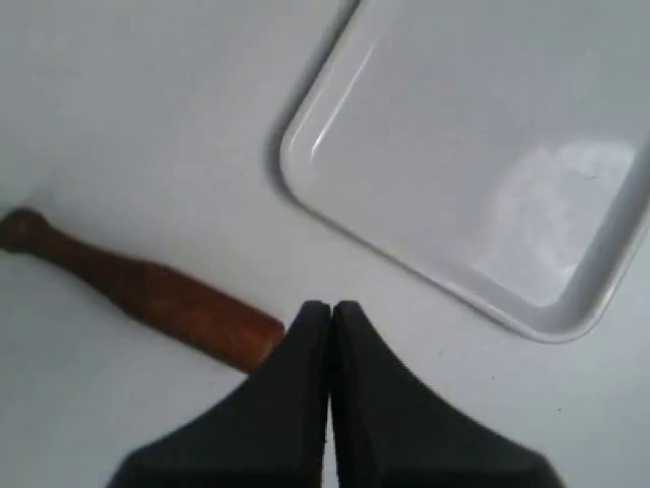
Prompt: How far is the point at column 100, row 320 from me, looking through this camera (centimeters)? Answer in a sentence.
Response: The z-distance from the camera to the point at column 100, row 320 is 26.7 centimeters.

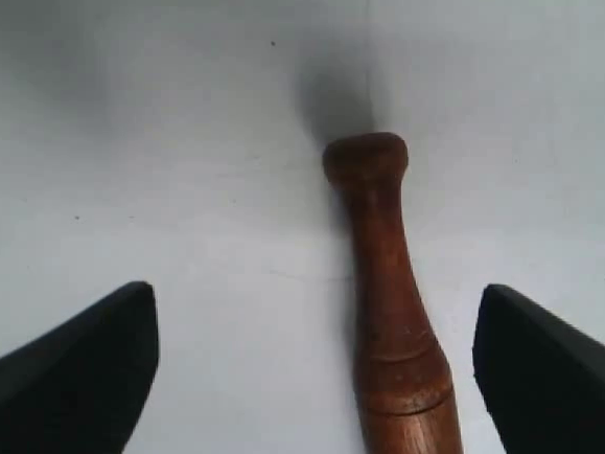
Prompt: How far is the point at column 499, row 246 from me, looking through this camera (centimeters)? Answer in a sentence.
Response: The z-distance from the camera to the point at column 499, row 246 is 17.6 centimeters.

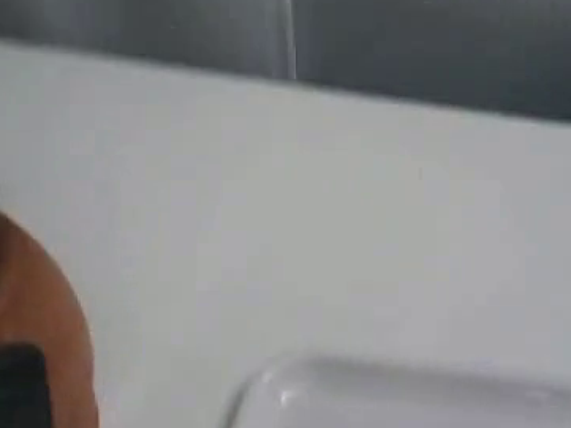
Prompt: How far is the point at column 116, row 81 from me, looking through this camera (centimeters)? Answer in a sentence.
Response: The z-distance from the camera to the point at column 116, row 81 is 56.4 centimeters.

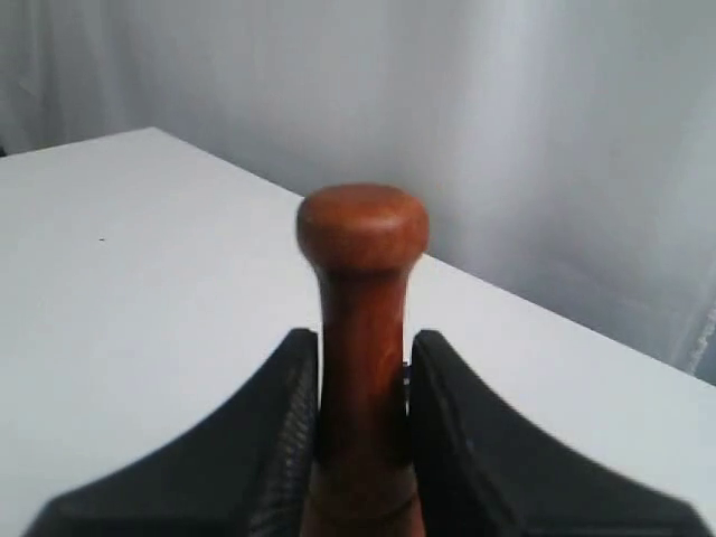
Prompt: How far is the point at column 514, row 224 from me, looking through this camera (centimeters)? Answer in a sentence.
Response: The z-distance from the camera to the point at column 514, row 224 is 53.4 centimeters.

